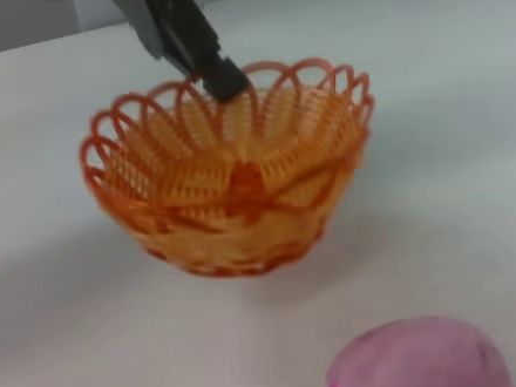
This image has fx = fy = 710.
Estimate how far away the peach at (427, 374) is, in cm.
22.6
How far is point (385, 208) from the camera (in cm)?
39.2
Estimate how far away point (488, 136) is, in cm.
44.8
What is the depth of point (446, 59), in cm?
57.1
